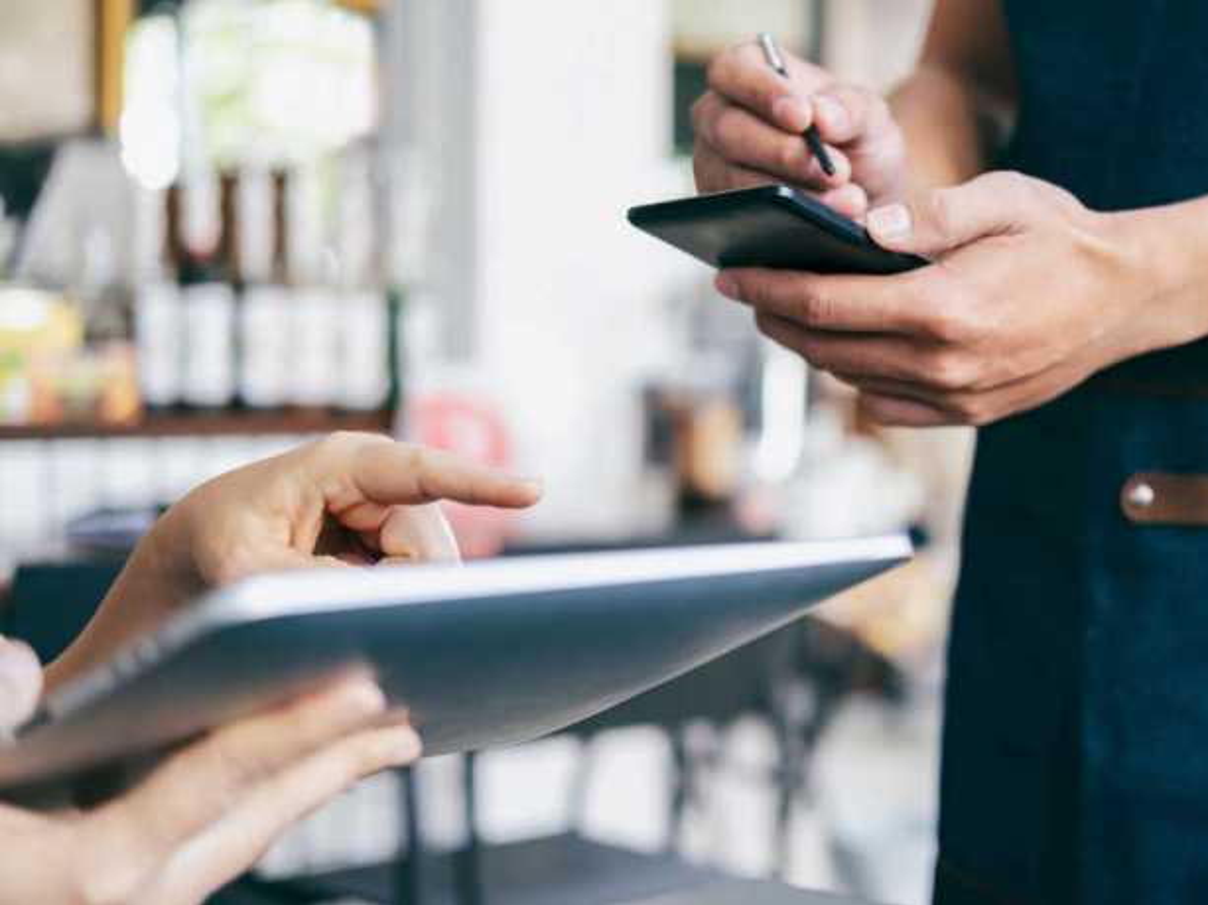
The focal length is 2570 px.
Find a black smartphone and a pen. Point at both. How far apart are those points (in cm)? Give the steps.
Black smartphone: at (769, 233), depth ~ 101.2 cm
Pen: at (810, 131), depth ~ 112.7 cm
Offset in the image plane ~ 5.8 cm
Depth offset = 112.7 - 101.2 = 11.5 cm
Total distance = sqrt(offset in the image plane**2 + depth offset**2) = sqrt(5.8**2 + 11.5**2) = 12.9 cm
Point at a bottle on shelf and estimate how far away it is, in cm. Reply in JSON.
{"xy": [361, 292], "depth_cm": 277.0}
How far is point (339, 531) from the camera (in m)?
1.028
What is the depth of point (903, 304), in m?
1.019
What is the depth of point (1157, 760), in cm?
111.5
